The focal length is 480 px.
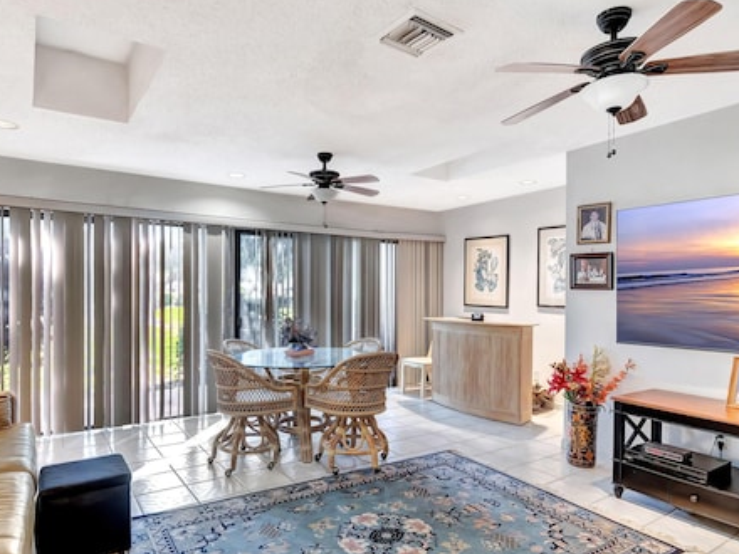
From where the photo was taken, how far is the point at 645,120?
3.42 m

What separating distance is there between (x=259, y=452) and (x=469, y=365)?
2.64 m

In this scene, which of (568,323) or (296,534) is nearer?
(296,534)

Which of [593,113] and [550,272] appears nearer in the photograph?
[593,113]

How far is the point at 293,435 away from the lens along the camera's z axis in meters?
4.16

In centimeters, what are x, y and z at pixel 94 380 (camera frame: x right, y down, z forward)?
(-265, 100, 450)

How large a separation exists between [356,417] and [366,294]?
10.0 ft

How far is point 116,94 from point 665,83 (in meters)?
3.37

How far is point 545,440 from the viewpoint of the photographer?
4381 mm

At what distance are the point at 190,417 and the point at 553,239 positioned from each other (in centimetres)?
451

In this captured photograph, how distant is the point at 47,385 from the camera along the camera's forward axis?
4.26m

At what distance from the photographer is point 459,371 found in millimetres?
5451

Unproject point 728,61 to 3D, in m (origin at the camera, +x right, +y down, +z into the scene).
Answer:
(1.38, -0.83, 1.95)

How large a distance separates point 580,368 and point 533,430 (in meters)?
1.20

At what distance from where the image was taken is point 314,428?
392 cm

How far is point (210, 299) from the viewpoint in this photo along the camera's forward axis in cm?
518

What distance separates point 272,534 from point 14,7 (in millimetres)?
2759

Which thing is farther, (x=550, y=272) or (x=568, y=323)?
(x=550, y=272)

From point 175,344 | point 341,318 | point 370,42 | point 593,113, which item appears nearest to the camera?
point 370,42

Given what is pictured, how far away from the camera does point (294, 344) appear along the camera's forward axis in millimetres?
4252

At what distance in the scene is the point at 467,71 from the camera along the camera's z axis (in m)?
2.56

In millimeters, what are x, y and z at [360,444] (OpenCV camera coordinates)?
(-85, 1474, 4175)

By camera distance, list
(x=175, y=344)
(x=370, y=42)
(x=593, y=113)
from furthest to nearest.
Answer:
1. (x=175, y=344)
2. (x=593, y=113)
3. (x=370, y=42)
